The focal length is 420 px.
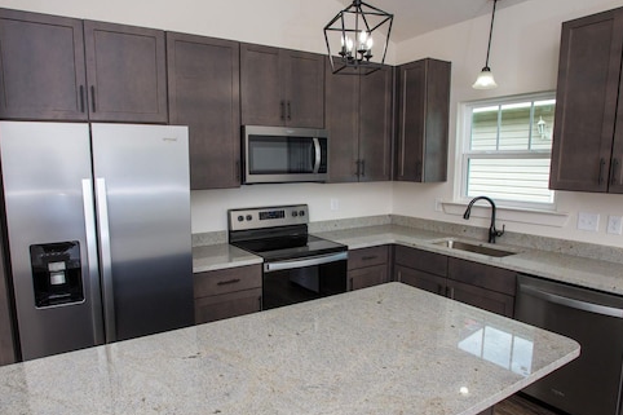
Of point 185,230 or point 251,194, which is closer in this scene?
point 185,230

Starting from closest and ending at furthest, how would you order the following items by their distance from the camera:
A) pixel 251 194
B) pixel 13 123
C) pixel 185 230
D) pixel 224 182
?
pixel 13 123 < pixel 185 230 < pixel 224 182 < pixel 251 194

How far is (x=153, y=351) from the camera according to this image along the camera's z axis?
1308 mm

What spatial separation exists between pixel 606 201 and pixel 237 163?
2.42m

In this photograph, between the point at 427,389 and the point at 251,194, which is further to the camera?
the point at 251,194

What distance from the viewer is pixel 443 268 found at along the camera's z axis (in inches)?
123

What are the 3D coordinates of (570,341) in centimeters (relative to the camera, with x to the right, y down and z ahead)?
(88, 46, 148)

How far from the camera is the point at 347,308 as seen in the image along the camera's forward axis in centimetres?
173

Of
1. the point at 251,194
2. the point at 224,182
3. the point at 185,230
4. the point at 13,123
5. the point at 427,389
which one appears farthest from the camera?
the point at 251,194

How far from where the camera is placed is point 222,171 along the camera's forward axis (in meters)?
2.84

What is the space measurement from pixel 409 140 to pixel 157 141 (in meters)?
2.18

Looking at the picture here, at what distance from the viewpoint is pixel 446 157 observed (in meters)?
3.72

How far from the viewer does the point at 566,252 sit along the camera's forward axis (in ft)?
9.84

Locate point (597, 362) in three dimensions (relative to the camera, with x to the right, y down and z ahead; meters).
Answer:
(1.56, 0.86, 2.39)

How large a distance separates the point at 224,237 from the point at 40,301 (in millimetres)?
1410

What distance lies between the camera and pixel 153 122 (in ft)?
8.31

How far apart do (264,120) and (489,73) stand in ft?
5.13

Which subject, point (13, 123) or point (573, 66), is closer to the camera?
point (13, 123)

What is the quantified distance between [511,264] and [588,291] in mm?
446

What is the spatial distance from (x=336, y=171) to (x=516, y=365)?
2.32 meters

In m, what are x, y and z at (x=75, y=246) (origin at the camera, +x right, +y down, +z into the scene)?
(-1.25, 0.21, 2.10)

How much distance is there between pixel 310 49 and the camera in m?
3.59

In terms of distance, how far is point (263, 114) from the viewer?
3.00m
